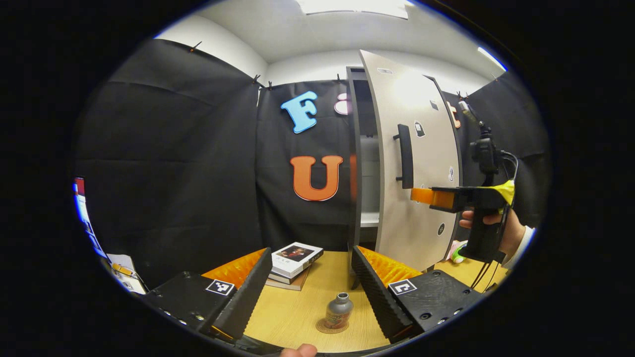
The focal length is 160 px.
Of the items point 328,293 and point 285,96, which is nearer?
point 328,293

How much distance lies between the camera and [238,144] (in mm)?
825

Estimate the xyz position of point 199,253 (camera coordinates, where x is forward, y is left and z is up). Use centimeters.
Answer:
(56.1, 59.5, -42.7)

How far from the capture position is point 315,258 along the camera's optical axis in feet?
1.94

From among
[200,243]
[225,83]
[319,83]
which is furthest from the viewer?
[319,83]

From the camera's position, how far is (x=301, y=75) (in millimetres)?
1140

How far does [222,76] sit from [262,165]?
731 mm

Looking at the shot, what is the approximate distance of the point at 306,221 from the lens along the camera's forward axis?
2.872 feet

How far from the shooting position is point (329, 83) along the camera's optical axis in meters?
0.95

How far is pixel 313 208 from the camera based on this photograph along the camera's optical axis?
87.1 cm

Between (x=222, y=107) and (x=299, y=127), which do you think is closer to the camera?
(x=222, y=107)

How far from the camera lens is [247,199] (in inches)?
34.16

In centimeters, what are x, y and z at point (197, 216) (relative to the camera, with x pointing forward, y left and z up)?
(59.7, 57.9, -20.6)

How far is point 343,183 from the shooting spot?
0.85 metres

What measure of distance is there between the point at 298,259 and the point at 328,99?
41.48 inches

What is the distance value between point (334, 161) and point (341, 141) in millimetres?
152

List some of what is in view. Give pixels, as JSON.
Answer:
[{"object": "round coaster", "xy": [324, 328]}, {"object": "small grey bottle", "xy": [338, 311]}, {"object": "black handle", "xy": [406, 155]}, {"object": "wooden table", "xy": [293, 312]}]

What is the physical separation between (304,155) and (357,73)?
59.6cm
